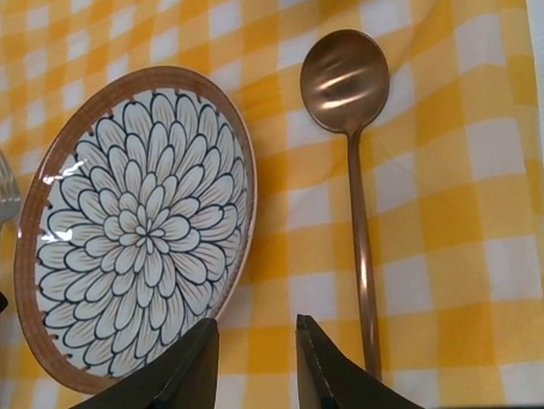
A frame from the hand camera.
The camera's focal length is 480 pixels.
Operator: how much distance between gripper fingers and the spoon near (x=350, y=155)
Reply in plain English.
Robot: 0.133 m from the fingertips.
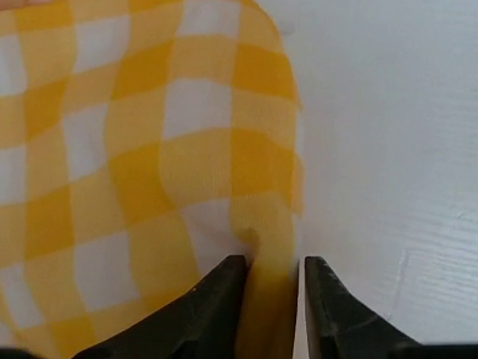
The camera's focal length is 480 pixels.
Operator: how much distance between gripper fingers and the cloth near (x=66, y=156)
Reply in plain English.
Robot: 0.111 m from the fingertips.
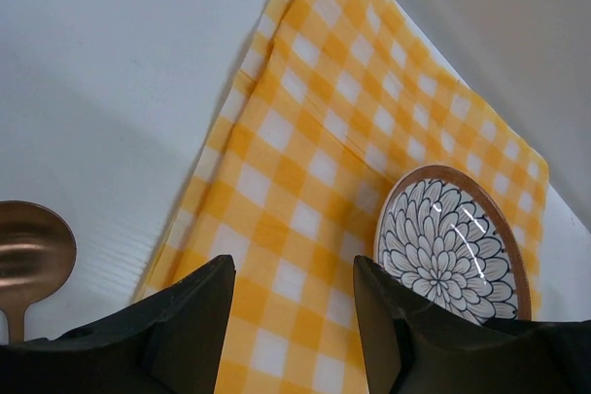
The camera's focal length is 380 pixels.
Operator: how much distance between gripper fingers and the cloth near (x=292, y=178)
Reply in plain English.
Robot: 0.149 m from the fingertips.
